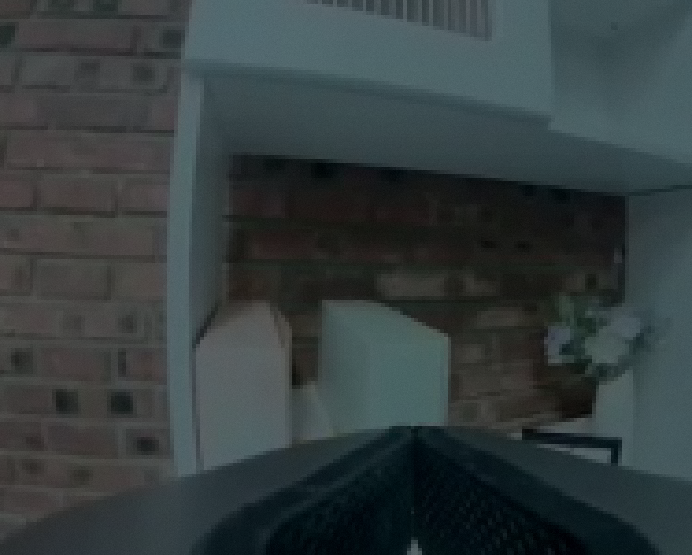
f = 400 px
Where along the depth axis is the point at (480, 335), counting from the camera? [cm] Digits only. 65.8
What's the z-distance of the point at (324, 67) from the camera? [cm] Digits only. 25.5
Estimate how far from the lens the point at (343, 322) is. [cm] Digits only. 38.2
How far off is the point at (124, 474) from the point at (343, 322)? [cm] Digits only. 45.1
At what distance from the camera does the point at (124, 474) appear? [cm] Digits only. 55.4
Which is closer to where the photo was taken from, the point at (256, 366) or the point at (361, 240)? point at (256, 366)
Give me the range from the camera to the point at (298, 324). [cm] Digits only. 58.8
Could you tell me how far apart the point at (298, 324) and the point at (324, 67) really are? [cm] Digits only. 39.9
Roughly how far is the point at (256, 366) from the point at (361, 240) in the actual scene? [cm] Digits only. 36.5
